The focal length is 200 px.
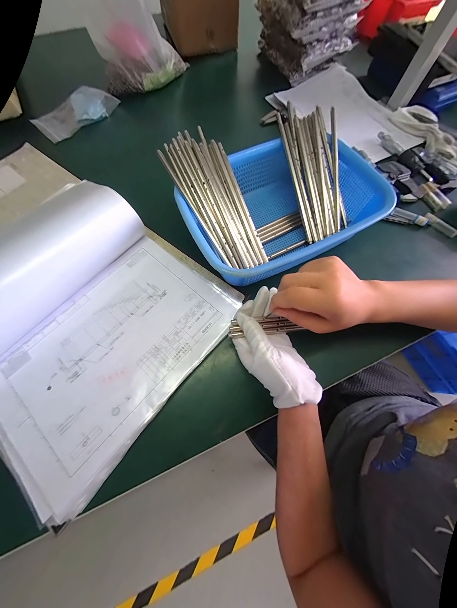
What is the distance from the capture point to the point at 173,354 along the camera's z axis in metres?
0.27

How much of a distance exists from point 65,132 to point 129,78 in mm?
199

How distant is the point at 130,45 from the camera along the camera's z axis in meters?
0.43

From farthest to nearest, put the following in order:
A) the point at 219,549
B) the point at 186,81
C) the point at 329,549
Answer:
the point at 219,549 > the point at 186,81 > the point at 329,549

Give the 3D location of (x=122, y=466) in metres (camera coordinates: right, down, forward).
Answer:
(-0.121, 0.185, 0.226)

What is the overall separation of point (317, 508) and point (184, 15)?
98.4 centimetres

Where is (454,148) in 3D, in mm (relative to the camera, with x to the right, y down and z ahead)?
(439, -303, 387)

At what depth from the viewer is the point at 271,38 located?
1.656 ft

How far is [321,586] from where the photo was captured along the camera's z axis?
7.38 inches

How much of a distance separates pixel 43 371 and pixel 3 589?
37.97 inches

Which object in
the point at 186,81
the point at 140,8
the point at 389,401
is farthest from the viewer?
the point at 186,81

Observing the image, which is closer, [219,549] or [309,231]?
[309,231]

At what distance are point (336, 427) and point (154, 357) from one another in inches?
11.91

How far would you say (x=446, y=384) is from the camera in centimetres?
77.4

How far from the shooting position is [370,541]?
19.3cm

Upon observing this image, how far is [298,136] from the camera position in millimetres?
319

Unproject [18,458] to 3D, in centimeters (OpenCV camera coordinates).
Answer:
(-23.7, 17.5, 22.5)

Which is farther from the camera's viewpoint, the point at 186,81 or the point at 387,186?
the point at 186,81

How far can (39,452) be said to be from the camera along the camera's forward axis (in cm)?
22.5

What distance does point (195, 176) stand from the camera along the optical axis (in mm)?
290

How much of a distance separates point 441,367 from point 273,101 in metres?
1.06

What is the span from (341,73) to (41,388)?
870 mm

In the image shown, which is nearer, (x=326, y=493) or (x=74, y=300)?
(x=326, y=493)
